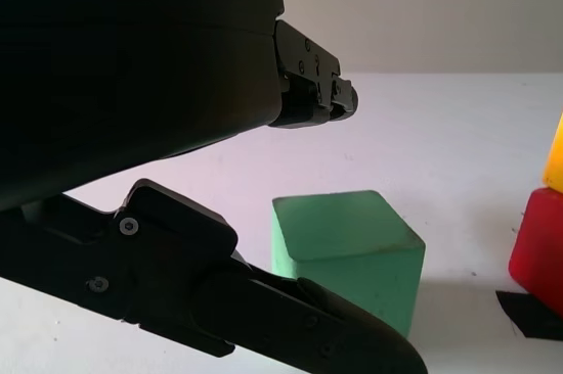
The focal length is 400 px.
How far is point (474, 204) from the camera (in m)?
0.243
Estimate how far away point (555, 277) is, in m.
0.165
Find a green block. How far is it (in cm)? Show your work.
Pixel: (350, 252)
Endpoints: (272, 206), (419, 278)
Apparent size = sqrt((419 - 272)**2 + (278 - 206)**2) = 164 px
Real size ~ 6.0 cm
Depth = focal length * real size / apparent size = 400 * 6.0 / 164 = 14.6 cm
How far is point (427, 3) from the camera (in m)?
0.504
